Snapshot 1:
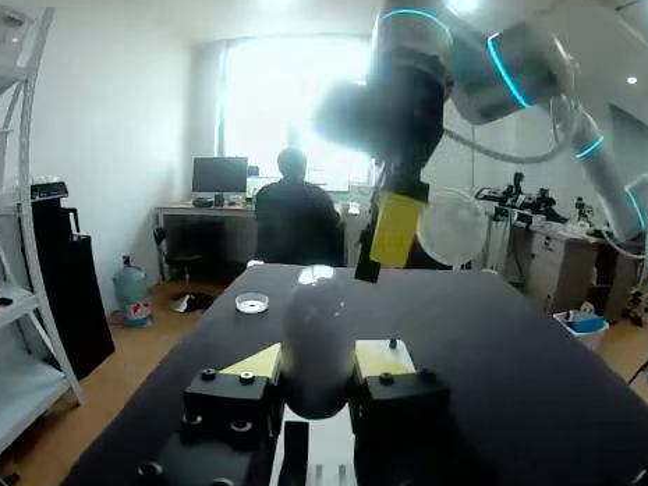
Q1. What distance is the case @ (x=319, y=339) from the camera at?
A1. 8 centimetres.

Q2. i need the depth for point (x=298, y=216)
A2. 182 centimetres.

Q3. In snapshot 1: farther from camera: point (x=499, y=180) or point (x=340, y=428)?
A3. Point (x=499, y=180).

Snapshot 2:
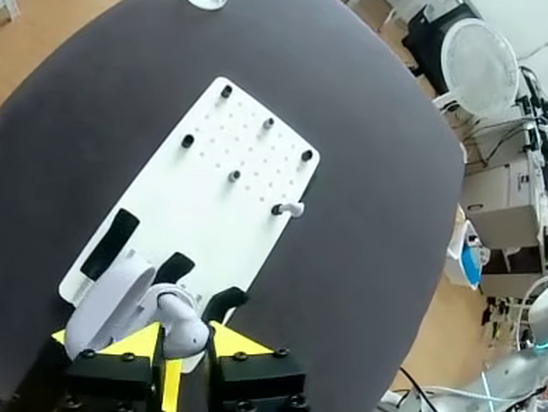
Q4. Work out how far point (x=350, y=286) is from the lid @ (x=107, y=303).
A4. 34 centimetres.

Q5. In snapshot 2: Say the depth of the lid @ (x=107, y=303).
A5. 9 centimetres.

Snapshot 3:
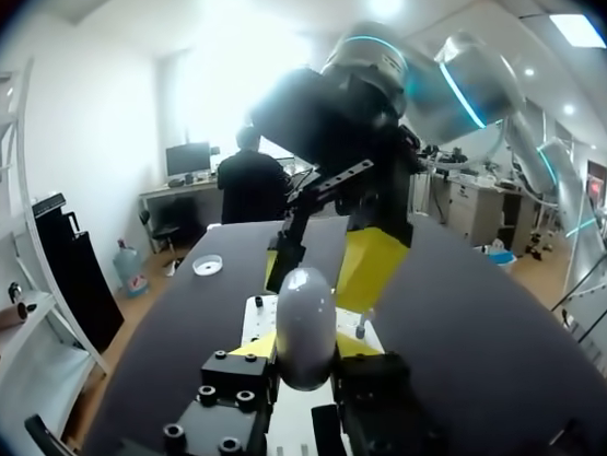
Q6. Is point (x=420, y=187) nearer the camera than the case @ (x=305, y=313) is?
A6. No.

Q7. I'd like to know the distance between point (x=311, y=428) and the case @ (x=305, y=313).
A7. 15 centimetres.

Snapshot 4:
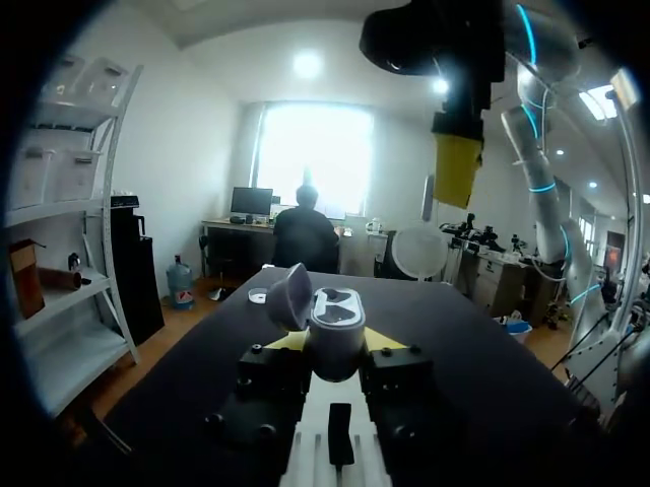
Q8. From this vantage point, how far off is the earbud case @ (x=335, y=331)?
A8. 8 centimetres.

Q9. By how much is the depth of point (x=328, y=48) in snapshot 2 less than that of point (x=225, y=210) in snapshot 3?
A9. 136 centimetres.

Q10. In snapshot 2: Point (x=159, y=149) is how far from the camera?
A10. 28 centimetres.

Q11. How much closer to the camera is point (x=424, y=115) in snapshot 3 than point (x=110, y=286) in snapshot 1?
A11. 157 centimetres.

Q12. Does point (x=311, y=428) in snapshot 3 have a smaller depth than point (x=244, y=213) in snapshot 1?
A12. Yes.

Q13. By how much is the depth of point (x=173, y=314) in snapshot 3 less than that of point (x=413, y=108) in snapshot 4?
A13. 208 centimetres.

